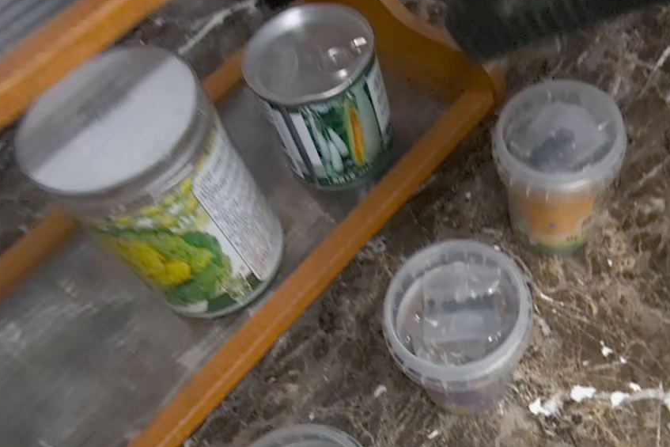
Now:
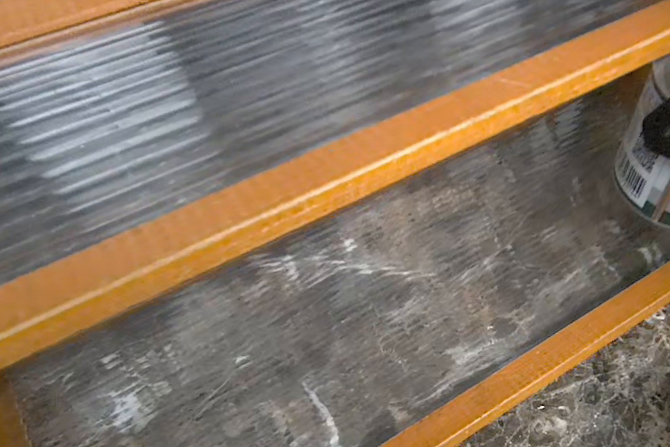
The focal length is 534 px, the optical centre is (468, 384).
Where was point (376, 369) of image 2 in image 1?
[107, 400]
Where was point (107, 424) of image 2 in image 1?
out of view
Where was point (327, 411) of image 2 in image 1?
out of view
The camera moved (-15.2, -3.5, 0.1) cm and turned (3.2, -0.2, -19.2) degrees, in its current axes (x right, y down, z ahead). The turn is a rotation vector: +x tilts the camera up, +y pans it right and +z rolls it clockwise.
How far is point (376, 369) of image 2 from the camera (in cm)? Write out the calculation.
Match in image 1: (107, 400)
Lens distortion: small
Without the rotation = (107, 400) rotated by (-3.2, 0.2, 19.2) degrees = (121, 310)
Shift in x = 121 − 376 = -255 px
Pixels from centre = 121 − 468 = -347 px
Depth = (focal length × move right − pixels from centre × move ahead) ÷ shift = (534 × (-15.2) − (-347) × 0.1) ÷ (-255) = (-8116.8 − (-34.7)) ÷ (-255) = -8082.1 ÷ (-255) = 31.7 cm
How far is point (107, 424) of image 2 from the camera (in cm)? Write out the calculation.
Match in image 1: out of view, so can't triangulate
Depth ≈ 29.2 cm
